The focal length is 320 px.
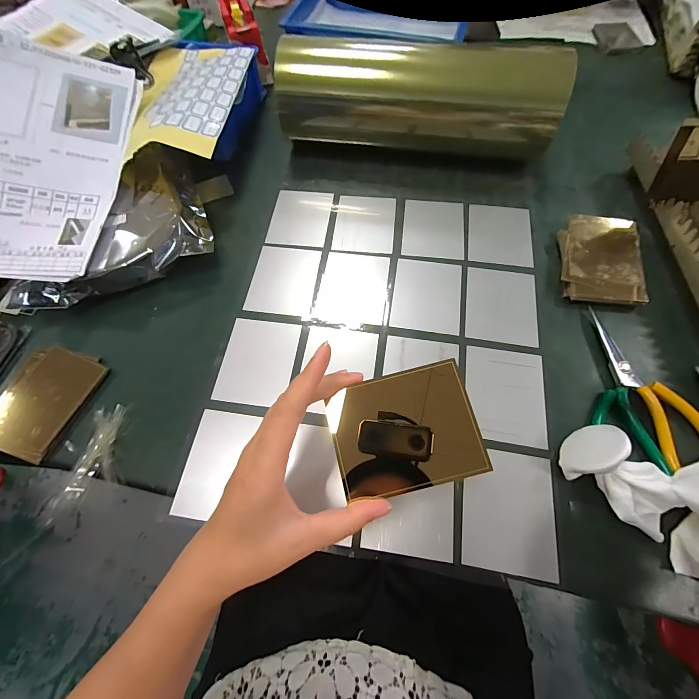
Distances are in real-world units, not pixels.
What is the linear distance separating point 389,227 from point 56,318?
42.2 cm

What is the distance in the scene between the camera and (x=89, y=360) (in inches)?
13.92

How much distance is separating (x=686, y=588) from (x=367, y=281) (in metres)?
0.40

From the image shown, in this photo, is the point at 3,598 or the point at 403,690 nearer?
the point at 403,690

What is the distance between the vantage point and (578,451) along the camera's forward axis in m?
0.29

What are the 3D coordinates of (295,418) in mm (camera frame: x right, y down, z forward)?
(-33, 42, 196)

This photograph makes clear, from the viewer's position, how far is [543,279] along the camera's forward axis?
15.19 inches

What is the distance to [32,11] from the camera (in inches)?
21.12

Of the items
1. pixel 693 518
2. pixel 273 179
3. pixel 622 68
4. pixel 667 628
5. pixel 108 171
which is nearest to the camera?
pixel 693 518

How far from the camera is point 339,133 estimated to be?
19.85 inches

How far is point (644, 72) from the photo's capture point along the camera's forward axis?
549 mm

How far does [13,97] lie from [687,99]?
0.95m

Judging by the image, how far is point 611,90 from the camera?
0.54 meters

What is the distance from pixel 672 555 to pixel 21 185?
0.76m

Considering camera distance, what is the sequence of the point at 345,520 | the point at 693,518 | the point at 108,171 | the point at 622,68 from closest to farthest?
the point at 345,520 < the point at 693,518 < the point at 108,171 < the point at 622,68

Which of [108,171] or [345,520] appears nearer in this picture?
[345,520]

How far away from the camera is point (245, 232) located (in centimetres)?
43.3

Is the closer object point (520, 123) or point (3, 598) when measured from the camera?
point (520, 123)

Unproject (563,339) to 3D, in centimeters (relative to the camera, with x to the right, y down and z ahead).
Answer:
(23.5, -1.1, 35.3)

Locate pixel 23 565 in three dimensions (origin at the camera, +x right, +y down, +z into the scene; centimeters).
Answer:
(-91.8, 60.8, 90.5)

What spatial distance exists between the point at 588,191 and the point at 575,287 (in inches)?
7.09

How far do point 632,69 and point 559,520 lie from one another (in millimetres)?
751

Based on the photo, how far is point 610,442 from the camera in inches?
10.80
